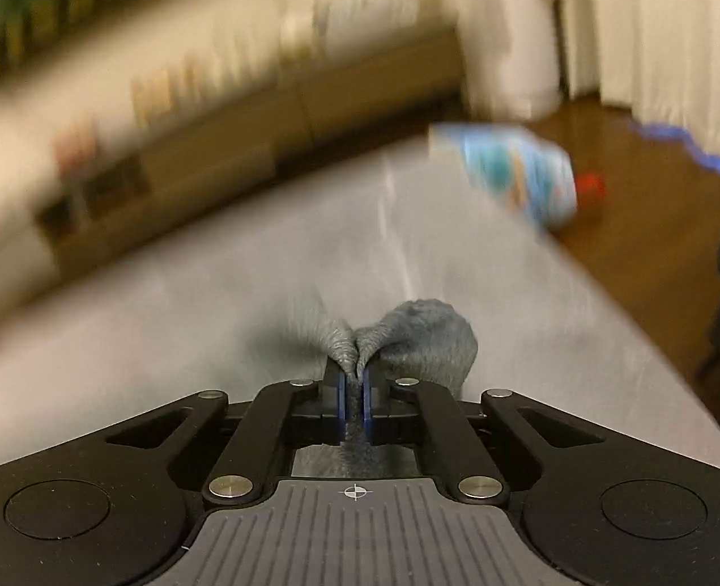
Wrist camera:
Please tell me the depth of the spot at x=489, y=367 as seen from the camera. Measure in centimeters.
It's 23.7 centimeters away.
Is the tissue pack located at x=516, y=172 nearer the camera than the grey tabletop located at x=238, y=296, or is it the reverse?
The grey tabletop is nearer.
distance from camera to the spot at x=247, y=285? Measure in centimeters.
I'd estimate 35.9 centimeters.
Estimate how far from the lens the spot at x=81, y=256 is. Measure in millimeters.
Approximately 1326 millimeters.
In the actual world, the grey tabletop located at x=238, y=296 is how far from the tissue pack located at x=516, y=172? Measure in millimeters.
About 676 millimeters, straight-line.
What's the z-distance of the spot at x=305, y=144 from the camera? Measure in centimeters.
The spot at x=305, y=144 sits about 132.3 centimeters away.
